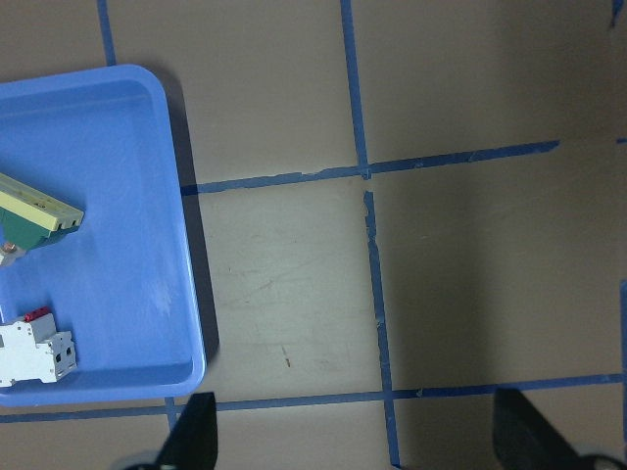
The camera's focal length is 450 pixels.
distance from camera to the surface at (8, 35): 46.2 cm
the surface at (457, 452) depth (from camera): 48.5 cm
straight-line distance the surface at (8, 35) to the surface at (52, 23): 5.0 cm
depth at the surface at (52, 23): 45.7 cm
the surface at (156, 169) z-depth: 46.9 cm
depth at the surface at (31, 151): 47.7 cm
